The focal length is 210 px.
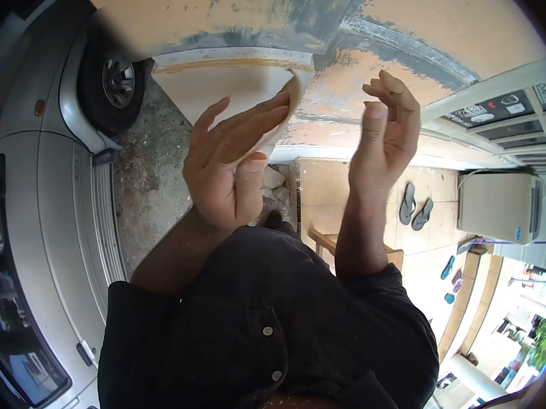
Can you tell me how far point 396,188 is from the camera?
4.222 ft

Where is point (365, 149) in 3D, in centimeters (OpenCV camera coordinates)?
(8.7, -5.1, 17.8)

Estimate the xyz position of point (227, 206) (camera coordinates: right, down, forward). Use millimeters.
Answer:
(-38, 2, 171)

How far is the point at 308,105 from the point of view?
0.41 metres

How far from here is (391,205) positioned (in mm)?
1264

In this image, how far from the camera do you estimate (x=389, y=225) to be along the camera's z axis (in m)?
1.28

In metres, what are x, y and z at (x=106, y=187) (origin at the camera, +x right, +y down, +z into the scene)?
(-0.996, -0.106, 0.956)

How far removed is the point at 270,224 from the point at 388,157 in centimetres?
124.0

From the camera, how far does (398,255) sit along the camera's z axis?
74.8 centimetres

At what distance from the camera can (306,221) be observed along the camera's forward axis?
1221 millimetres

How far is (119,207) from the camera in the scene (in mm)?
1276

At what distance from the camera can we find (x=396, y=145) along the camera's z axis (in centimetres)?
18.0

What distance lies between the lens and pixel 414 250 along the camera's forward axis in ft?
4.32
